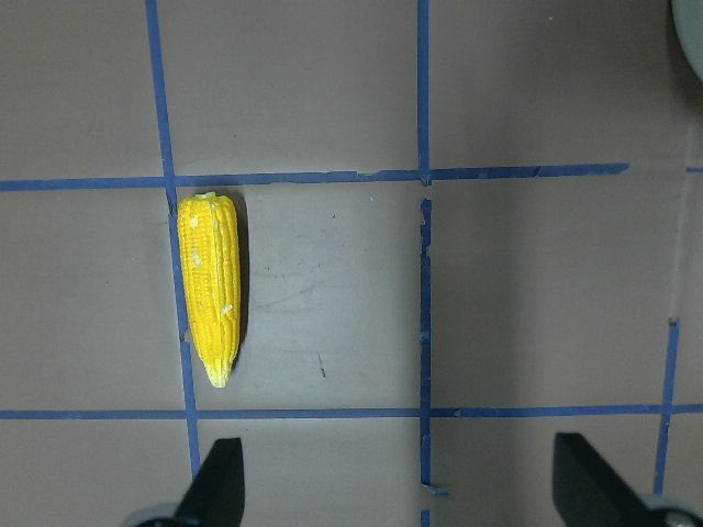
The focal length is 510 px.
Q1. What do the fingertips have to move, sideways, up/down and forward/back, to reach the corn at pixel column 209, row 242?
(1) right by 14.1 cm, up by 4.5 cm, forward by 28.9 cm (2) left by 14.1 cm, up by 4.5 cm, forward by 28.9 cm (3) left by 14.1 cm, down by 4.5 cm, forward by 28.9 cm (4) right by 14.1 cm, down by 4.5 cm, forward by 28.9 cm
A1. 2

